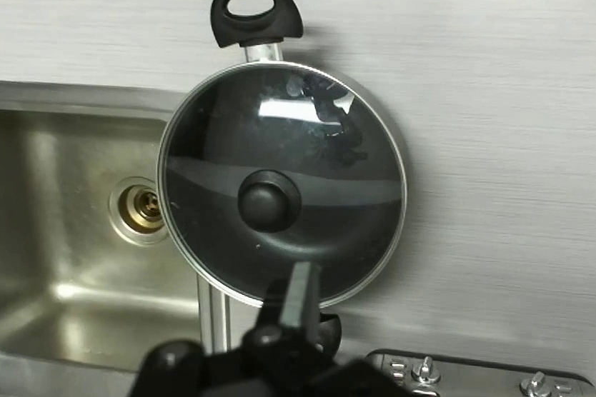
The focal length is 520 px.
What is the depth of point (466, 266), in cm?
60.8
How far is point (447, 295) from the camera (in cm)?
62.4
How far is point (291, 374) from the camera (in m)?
0.10
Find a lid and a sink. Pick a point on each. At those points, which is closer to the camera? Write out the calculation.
Lid: pixel (285, 185), depth ≈ 46.0 cm
Sink: pixel (53, 386), depth ≈ 76.3 cm
Depths: 46.0 < 76.3
Closer: lid
